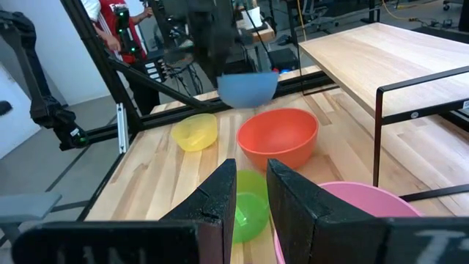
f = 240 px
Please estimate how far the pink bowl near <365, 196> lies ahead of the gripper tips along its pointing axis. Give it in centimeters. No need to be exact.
About 14 centimeters.
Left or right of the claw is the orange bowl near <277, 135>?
Right.
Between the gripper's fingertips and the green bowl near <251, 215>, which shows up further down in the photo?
The green bowl near <251, 215>.
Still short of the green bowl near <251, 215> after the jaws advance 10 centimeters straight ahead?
Yes.
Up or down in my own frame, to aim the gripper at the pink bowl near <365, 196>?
Down.
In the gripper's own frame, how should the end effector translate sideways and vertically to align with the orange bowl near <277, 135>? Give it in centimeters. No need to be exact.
8 centimeters right, then 13 centimeters down.
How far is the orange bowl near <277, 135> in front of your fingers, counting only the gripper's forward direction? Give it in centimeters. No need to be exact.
About 37 centimeters.
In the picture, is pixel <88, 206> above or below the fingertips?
Below.
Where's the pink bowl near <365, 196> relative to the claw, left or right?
Right.
